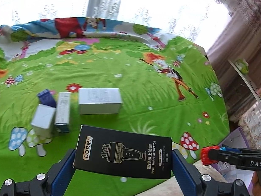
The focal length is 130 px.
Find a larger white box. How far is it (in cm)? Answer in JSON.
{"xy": [100, 101], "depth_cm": 24.2}
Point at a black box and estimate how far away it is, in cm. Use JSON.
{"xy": [123, 151], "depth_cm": 10.2}
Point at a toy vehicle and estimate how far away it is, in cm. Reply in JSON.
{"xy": [204, 156], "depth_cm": 19.2}
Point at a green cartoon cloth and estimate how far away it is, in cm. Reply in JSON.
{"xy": [125, 74], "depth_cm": 36.3}
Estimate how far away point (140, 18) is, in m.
0.55
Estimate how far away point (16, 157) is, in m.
0.17
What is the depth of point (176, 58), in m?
0.48
